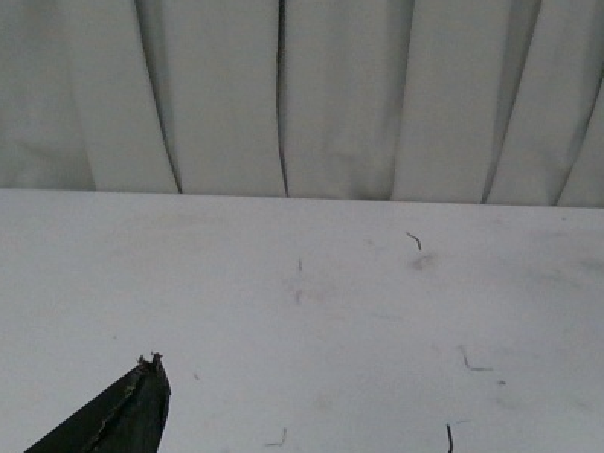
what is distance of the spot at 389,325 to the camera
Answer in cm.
about 51.6 cm
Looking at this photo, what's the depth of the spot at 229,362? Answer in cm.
about 48.0 cm
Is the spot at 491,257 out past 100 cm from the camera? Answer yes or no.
no
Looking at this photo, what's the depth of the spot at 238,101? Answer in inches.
about 24.9 in
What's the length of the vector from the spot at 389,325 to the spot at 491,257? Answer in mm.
about 158 mm
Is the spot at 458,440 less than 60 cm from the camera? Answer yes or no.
yes
